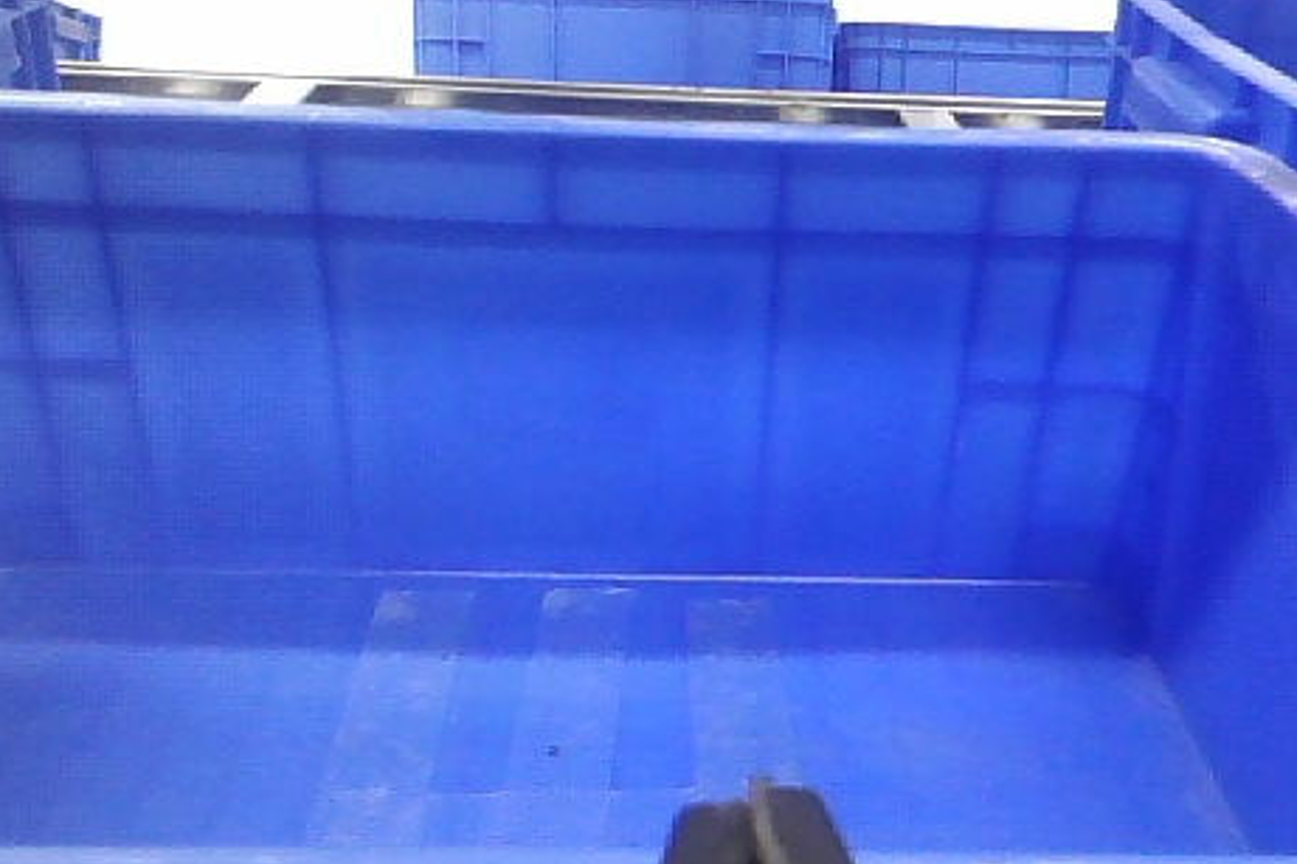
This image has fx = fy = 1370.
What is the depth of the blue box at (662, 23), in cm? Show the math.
Physical span ~ 34.9 cm
Edge pixels: (415, 12), (834, 31)
Span in pixels = sqrt((834 - 415)**2 + (31 - 12)**2) = 419 px
Distance from the camera = focal length * physical span / span in pixels = 1370 * 34.9 / 419 = 114.1 cm
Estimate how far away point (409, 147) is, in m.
0.392
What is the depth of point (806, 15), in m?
1.160
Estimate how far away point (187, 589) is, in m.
0.455
